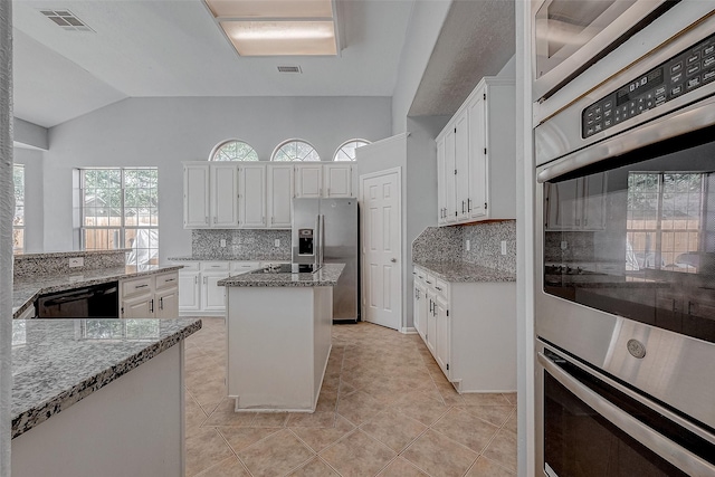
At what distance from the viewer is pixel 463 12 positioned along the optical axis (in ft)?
6.47

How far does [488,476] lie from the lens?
161cm

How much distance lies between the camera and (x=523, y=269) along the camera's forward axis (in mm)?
1053

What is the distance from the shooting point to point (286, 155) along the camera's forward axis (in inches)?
214

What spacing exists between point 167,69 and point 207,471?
17.0 ft

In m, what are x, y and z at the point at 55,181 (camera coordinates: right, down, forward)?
(-5.42, -1.02, 5.54)

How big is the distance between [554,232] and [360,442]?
1693 millimetres

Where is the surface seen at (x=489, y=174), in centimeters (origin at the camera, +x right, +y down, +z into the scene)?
(102, -49, 238)

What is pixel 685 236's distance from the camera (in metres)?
0.55

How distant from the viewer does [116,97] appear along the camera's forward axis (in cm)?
539

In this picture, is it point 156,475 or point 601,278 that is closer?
point 601,278

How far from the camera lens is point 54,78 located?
15.3 feet

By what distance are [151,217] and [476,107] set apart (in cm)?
564

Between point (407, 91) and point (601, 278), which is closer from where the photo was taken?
point (601, 278)

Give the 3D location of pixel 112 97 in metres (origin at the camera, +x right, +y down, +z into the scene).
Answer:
(-4.25, -2.44, 5.35)

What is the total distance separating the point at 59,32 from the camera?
3.82 meters

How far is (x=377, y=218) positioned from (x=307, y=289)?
247cm

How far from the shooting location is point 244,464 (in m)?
1.70

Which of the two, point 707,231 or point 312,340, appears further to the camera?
point 312,340

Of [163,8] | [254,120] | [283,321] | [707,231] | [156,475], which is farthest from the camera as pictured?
[254,120]

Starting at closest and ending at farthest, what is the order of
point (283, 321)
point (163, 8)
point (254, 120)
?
point (283, 321) < point (163, 8) < point (254, 120)

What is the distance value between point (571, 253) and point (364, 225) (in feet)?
12.6

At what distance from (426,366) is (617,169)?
2625 millimetres
